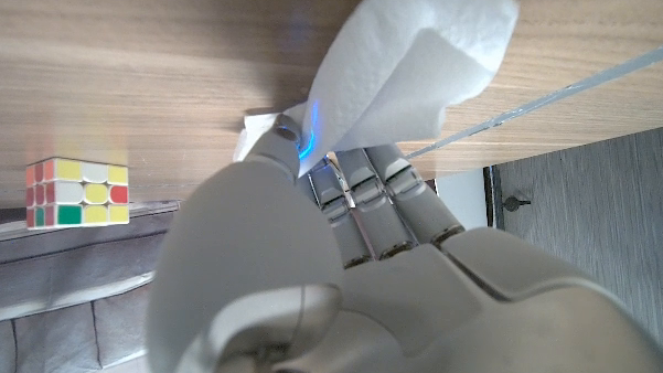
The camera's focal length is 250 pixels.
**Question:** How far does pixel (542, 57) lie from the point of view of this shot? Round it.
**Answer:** It's roughly 5in from the lens.

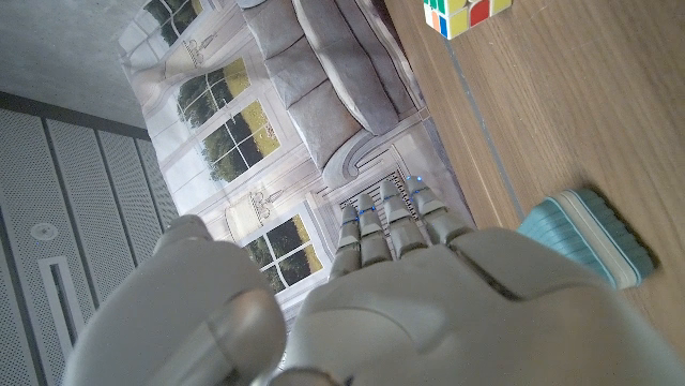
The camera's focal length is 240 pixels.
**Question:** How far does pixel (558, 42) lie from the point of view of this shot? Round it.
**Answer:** It's roughly 7in from the lens.

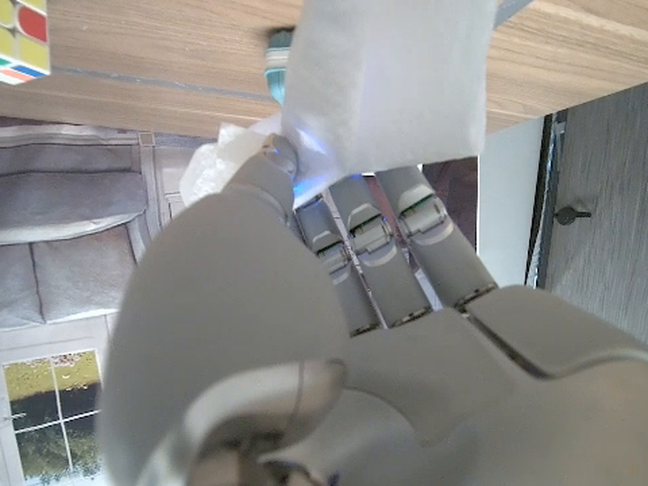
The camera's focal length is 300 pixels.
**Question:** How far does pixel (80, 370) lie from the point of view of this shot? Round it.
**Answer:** It's roughly 24in from the lens.

